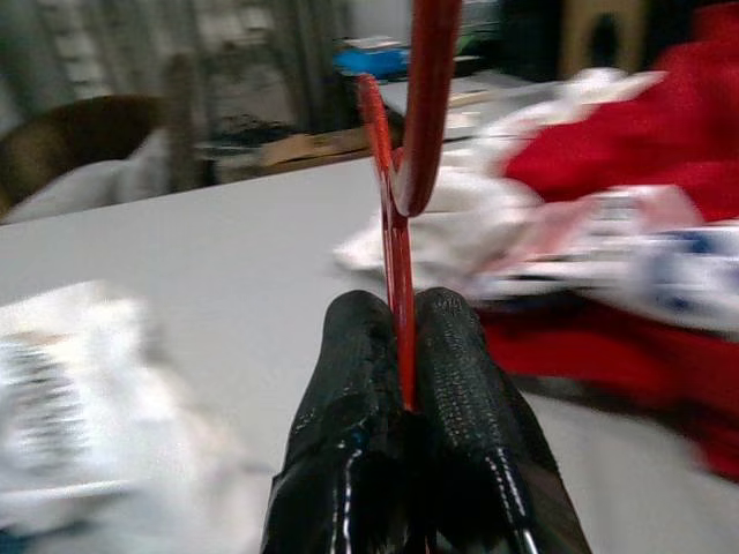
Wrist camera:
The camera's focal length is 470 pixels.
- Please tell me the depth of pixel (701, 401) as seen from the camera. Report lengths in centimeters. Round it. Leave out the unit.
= 20
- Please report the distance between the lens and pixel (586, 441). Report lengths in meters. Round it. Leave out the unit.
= 0.23
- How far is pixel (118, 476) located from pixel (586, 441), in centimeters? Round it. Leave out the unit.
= 21
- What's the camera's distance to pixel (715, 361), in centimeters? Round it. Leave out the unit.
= 19
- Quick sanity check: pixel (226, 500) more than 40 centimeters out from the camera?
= no
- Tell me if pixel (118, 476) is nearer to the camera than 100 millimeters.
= no
